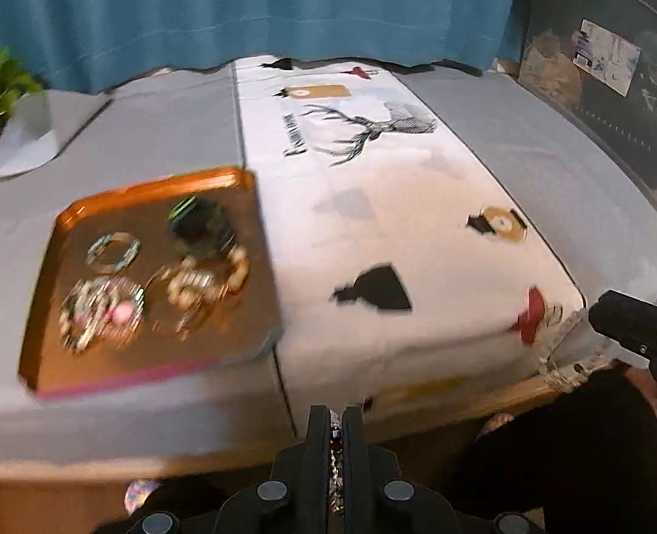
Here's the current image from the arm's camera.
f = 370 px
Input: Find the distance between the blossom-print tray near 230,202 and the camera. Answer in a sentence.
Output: This photo doesn't show any blossom-print tray.
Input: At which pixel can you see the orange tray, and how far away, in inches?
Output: 49,273, 12.8 inches
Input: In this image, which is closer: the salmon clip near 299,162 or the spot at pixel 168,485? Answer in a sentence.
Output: No salmon clip in view, so I can't say.
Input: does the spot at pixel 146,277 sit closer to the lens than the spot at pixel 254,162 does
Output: Yes.
